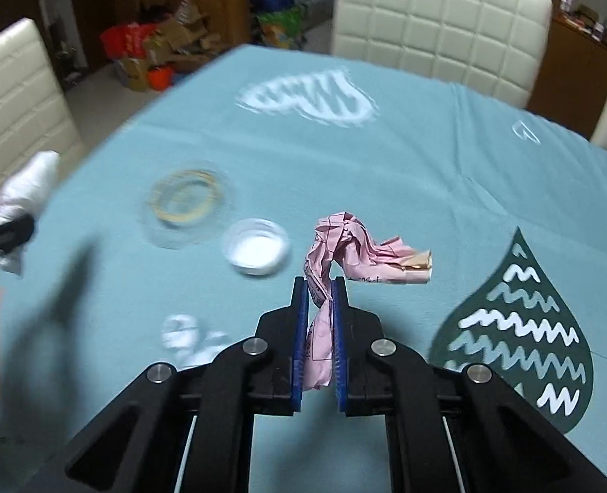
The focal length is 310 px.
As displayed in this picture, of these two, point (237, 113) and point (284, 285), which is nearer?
point (284, 285)

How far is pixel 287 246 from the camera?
8.52 inches

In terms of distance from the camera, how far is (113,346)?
0.17m

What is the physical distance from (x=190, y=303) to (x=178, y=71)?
7.592ft

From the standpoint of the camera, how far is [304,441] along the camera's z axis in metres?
0.14

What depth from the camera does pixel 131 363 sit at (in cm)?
16.5

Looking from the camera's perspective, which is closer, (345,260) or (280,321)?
(280,321)

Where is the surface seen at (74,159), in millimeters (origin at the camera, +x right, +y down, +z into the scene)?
(-512, -175, 524)

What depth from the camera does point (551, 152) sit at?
28.8 cm

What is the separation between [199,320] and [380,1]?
0.55m

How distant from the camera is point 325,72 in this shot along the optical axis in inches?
15.04

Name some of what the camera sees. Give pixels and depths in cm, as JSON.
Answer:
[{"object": "crumpled pink paper wrapper", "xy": [346, 259], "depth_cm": 13.2}]

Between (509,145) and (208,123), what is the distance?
1.147 ft

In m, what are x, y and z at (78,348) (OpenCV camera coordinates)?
(-0.159, 0.076, 0.167)

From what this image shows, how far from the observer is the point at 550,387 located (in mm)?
143

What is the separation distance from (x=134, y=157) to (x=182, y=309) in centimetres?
19.0

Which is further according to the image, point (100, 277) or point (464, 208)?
point (464, 208)

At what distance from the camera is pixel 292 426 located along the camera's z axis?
149mm
